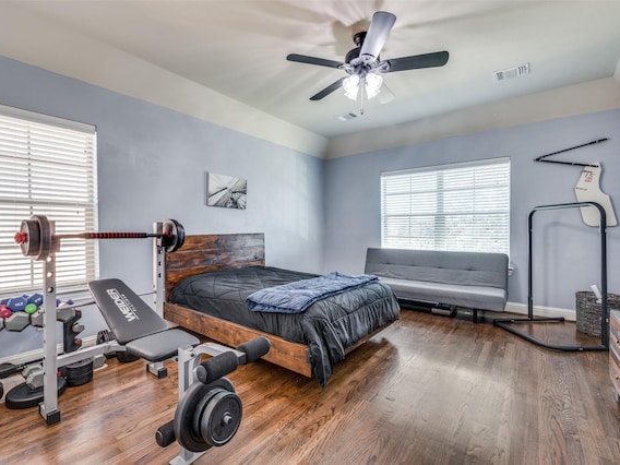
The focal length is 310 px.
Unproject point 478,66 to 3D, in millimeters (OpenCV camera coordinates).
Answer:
(1754, -1739, 3263)

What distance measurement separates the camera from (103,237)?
2.02 m

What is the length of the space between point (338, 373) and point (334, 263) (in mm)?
3604

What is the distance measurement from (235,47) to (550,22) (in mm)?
2690

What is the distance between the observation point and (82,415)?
191 centimetres

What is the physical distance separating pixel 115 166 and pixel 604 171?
5528 millimetres

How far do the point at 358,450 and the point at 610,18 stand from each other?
3.71 metres

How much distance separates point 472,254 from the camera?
4.44 meters

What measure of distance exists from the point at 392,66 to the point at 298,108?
6.75ft

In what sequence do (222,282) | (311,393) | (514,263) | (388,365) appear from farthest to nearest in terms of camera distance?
(514,263)
(222,282)
(388,365)
(311,393)

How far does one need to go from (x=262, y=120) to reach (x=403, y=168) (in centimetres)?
246

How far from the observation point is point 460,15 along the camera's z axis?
8.10ft

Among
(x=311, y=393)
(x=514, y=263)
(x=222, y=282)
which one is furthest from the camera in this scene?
(x=514, y=263)

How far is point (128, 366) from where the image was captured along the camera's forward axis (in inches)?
103

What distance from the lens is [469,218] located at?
468 centimetres

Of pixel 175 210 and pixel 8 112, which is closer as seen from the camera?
pixel 8 112

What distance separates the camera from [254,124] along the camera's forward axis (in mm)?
4526

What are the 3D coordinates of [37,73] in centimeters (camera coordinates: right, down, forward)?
(-237, -138, 258)

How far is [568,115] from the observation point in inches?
155

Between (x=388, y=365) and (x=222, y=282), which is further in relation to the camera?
(x=222, y=282)

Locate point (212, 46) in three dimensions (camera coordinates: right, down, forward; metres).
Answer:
(-0.91, -1.73, 2.81)

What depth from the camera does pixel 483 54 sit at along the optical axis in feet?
9.95

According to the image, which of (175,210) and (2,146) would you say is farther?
(175,210)
